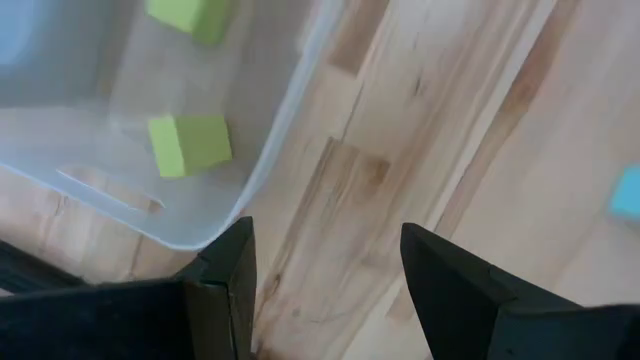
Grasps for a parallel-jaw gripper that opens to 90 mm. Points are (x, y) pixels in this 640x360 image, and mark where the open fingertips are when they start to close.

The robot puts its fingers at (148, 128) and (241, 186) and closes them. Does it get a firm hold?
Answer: Yes

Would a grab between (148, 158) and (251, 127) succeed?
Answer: Yes

